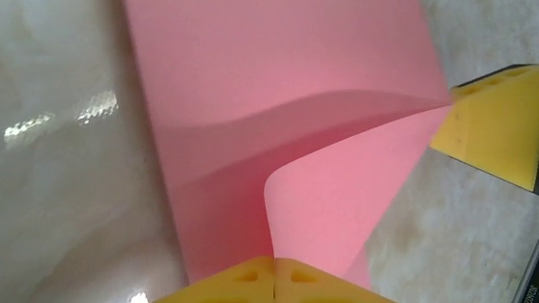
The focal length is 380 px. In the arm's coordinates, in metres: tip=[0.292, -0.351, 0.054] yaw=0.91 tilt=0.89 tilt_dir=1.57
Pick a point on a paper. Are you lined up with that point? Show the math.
Paper: at (278, 29)
Spot straight below the gripper: (195, 250)
Offset right in the picture ≈ 0.038 m
Offset up in the picture ≈ 0.080 m
Picture right, in the arm's axes = (cos(yaw), sin(yaw)) = (cos(0.91), sin(0.91)) = (0.614, 0.790)
Picture up, in the arm's axes = (-sin(yaw), cos(yaw)) = (-0.790, 0.614)
Move = offset right · picture right + offset up · picture up = 0.038 · (0.614, 0.790) + 0.080 · (-0.790, 0.614) = (-0.040, 0.079) m
Target = tip + move = (0.292, -0.351) + (-0.040, 0.079) = (0.252, -0.272) m
Length of the move = √((-0.040)² + 0.079²) = 0.089 m
Lined up (within 0.02 m)? 0.089 ≥ 0.02, so no
